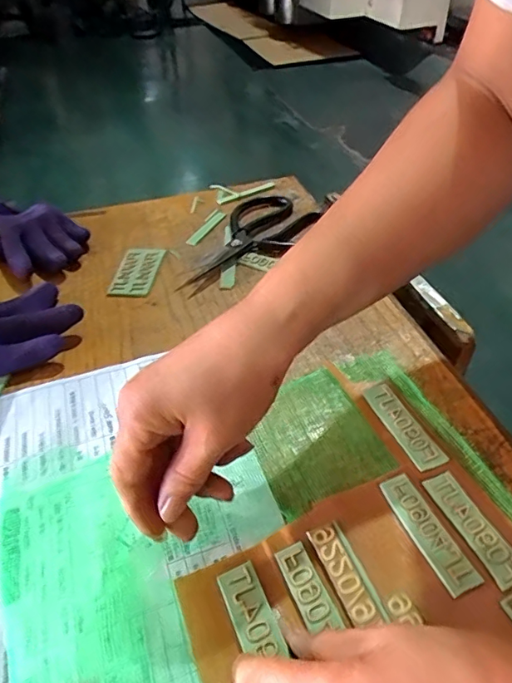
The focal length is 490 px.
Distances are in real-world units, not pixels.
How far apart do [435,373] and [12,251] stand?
1.357 ft

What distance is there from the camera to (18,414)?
1.191ft

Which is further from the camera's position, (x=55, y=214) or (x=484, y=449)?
(x=55, y=214)

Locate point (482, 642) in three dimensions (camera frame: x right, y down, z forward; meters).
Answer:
(0.088, 0.117, 0.190)

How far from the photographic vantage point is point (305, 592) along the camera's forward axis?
0.265m

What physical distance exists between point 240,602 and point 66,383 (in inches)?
8.46

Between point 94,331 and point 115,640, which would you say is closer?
point 115,640

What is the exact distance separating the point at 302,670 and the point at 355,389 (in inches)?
8.20

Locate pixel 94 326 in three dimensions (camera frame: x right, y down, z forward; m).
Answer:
(-0.143, -0.014, 0.434)

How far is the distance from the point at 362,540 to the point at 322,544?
0.024 metres

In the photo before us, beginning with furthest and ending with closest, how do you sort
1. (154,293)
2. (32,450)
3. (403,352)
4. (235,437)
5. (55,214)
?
(55,214)
(154,293)
(403,352)
(32,450)
(235,437)

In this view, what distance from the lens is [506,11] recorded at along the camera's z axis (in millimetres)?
247

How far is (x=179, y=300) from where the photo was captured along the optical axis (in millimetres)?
460

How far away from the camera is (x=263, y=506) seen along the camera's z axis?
0.304 metres

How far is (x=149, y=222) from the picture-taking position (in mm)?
570

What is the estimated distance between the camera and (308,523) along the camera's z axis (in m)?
0.291

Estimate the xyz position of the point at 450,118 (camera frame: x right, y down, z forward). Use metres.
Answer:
(0.113, -0.130, 0.287)

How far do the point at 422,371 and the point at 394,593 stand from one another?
174 mm

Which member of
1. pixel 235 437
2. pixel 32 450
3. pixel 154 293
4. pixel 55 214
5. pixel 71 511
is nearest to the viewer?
pixel 235 437

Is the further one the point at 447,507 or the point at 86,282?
the point at 86,282

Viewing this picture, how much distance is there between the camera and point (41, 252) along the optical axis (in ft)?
1.620

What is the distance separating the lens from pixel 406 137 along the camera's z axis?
0.990ft

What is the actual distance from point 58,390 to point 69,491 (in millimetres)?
92
